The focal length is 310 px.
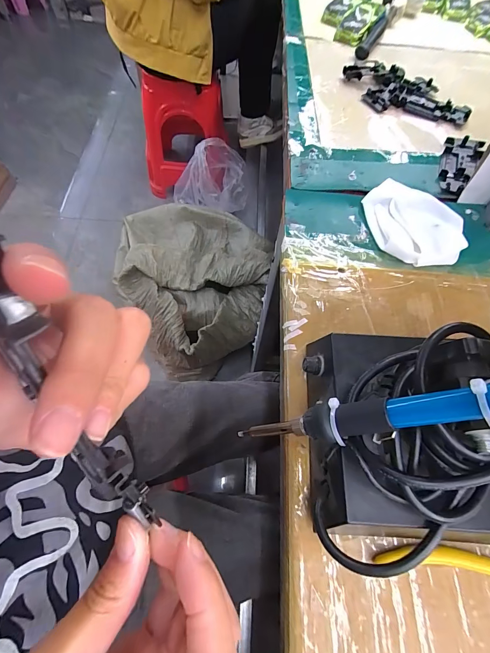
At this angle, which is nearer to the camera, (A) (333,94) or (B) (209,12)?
(A) (333,94)

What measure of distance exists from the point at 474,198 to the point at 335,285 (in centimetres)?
22.1

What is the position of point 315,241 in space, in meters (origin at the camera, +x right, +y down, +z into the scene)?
(0.078, -0.094, 0.340)

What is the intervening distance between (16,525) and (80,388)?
0.268 m

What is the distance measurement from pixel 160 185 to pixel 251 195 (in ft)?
1.380

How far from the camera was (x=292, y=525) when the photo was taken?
0.217 m

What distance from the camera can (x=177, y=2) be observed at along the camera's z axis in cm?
84.8

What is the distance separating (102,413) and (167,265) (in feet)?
2.680

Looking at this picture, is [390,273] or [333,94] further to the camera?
[333,94]

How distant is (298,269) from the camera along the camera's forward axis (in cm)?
31.9

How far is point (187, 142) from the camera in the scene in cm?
162.3

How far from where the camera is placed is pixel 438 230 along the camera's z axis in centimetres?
33.0

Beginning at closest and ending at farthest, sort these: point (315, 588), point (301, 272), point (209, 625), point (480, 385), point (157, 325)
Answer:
point (209, 625) < point (480, 385) < point (315, 588) < point (301, 272) < point (157, 325)

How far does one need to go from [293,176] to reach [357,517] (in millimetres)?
359

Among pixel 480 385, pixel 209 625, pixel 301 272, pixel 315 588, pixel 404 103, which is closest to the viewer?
pixel 209 625

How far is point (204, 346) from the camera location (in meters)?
0.880

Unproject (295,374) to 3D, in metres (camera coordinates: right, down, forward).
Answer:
(0.044, 0.042, 0.269)

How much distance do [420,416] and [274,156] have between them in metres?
1.471

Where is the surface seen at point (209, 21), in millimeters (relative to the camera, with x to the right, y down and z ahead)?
(-103, -890, 895)

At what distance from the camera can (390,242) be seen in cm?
32.8

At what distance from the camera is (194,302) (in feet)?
2.791

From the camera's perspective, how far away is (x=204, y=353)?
0.906m

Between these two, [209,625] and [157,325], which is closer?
[209,625]
